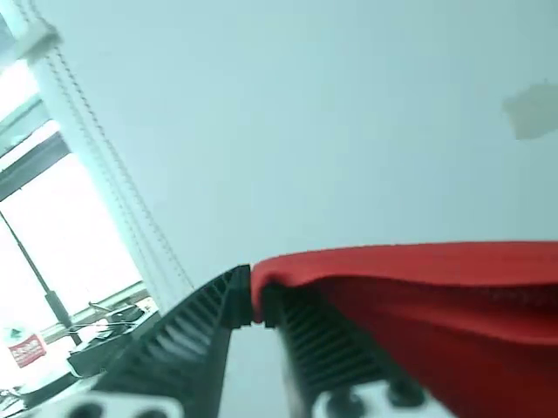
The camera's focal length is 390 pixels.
**Question:** How far are the surface at x=24, y=92 and the surface at x=229, y=130 from each other? Answer in cm. Leave out the unit.
**Answer:** 342.9

**Question:** How far are the surface at x=149, y=211 and the surface at x=214, y=259 from each other? Answer in cm. Leave out the unit.
**Answer:** 12.2

**Question:** How far are the surface at x=251, y=236 and the surface at x=19, y=106 from each other? Answer in cm. Leave out the unit.
**Answer:** 351.1

